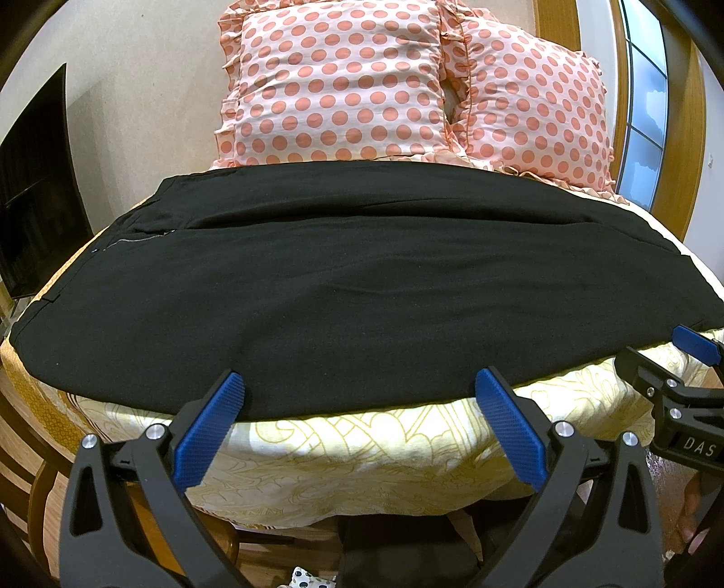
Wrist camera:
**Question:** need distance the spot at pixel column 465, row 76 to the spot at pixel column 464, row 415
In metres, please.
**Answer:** about 0.635 meters

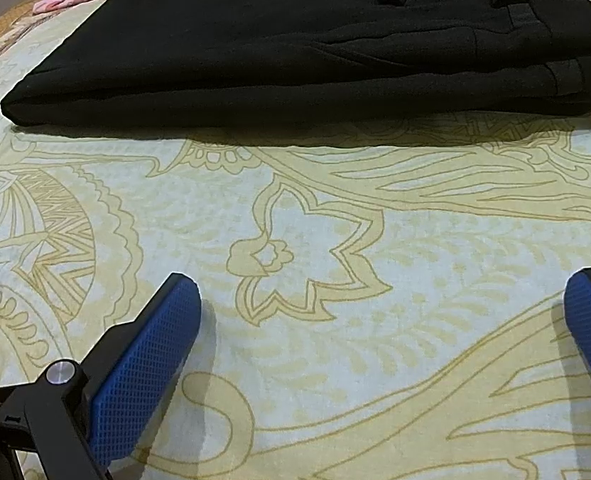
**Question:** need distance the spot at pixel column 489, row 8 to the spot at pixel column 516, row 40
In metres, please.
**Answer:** about 0.055 meters

